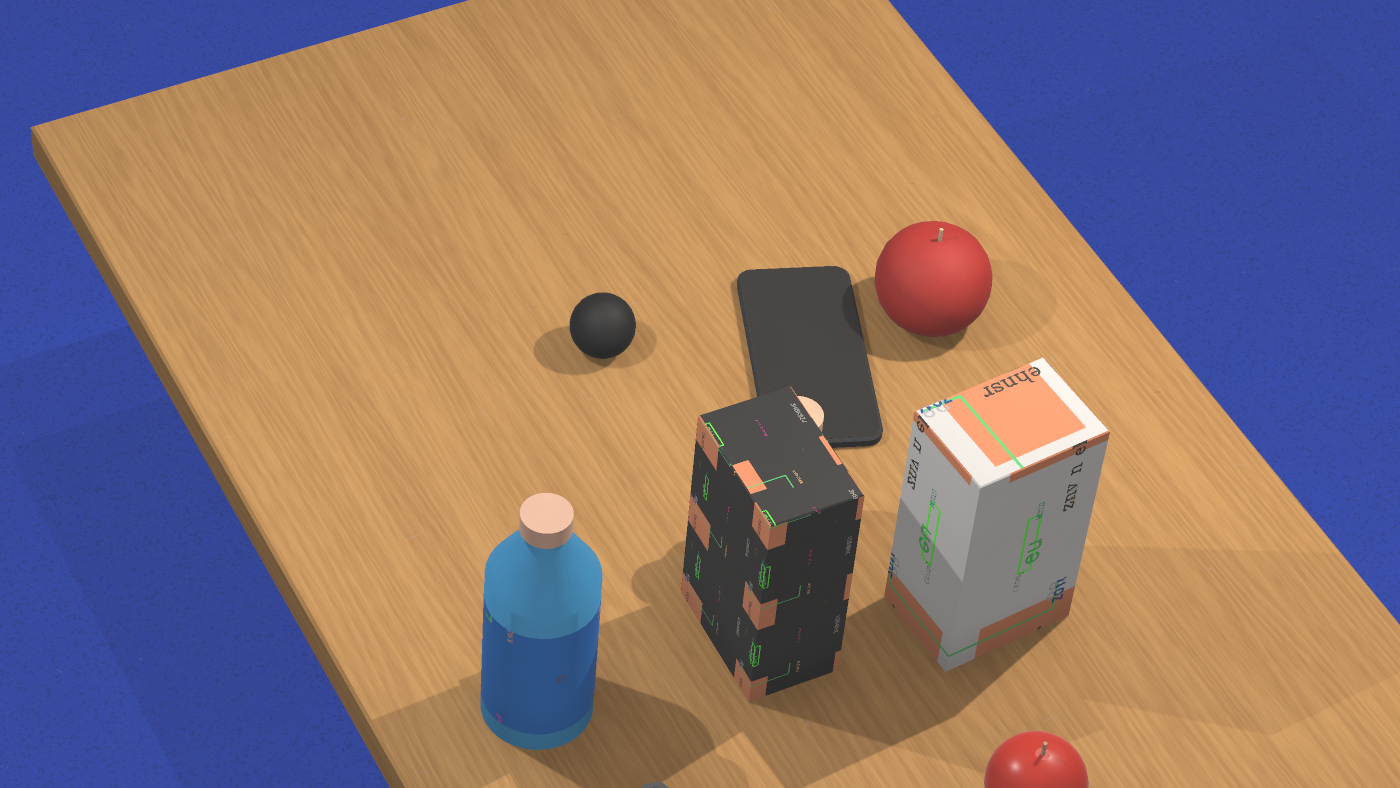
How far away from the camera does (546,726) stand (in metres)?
2.045

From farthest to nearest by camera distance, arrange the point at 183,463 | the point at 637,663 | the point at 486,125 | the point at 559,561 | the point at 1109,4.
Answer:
the point at 1109,4
the point at 183,463
the point at 486,125
the point at 637,663
the point at 559,561

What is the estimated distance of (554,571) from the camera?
1965mm

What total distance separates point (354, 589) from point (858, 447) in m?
0.338

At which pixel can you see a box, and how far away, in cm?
(770, 542), 198.8 cm

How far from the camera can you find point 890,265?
2.274 metres

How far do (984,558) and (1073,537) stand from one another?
70mm

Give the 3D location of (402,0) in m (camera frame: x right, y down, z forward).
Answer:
(-0.327, -0.432, 3.870)

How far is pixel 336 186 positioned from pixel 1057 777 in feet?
2.224

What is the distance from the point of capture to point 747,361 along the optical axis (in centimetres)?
228.4

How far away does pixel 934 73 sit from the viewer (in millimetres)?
2486

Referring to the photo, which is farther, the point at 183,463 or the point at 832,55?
the point at 183,463

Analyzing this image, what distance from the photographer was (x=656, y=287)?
2.324 meters

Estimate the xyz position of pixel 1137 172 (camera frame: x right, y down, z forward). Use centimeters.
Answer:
(46.7, -23.6, 376.0)

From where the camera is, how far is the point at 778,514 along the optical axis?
198.3 centimetres

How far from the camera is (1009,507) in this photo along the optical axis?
6.656 feet

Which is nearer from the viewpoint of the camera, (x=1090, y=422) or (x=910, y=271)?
(x=1090, y=422)

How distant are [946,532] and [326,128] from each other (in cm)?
59.4
